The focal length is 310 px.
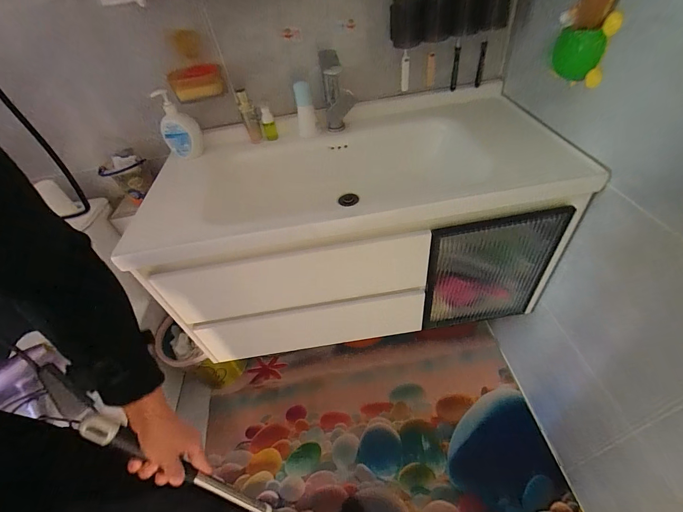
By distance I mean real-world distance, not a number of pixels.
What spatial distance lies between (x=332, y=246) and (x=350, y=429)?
77.2 cm

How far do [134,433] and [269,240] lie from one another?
1.251 ft

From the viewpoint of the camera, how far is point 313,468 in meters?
1.054

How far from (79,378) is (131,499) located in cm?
20.3

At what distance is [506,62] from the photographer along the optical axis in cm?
88.9

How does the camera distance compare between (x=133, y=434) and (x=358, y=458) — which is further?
(x=358, y=458)

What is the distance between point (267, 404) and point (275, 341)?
0.451 meters

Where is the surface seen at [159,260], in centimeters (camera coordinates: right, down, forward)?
(-38.3, 0.9, 66.1)

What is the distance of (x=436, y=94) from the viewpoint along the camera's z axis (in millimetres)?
922

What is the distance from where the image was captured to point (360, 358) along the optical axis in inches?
51.04

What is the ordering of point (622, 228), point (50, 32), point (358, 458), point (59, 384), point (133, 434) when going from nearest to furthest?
point (59, 384) → point (133, 434) → point (622, 228) → point (50, 32) → point (358, 458)

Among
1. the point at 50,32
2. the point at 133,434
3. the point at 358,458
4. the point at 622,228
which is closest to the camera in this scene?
the point at 133,434

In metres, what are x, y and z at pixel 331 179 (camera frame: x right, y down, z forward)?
(-0.031, -0.228, 0.939)

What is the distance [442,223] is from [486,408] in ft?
2.693

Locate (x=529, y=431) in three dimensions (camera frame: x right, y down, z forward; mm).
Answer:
(634, 593, 1064)

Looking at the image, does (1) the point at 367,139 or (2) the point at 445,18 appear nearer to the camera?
(2) the point at 445,18

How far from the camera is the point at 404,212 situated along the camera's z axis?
629 millimetres

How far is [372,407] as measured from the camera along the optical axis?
45.75 inches

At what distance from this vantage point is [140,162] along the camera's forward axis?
944 mm

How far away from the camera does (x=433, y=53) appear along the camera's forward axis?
32.13 inches

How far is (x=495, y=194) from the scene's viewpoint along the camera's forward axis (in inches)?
24.56

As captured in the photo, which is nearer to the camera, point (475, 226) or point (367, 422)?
point (475, 226)

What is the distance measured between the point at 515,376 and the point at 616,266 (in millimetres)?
620
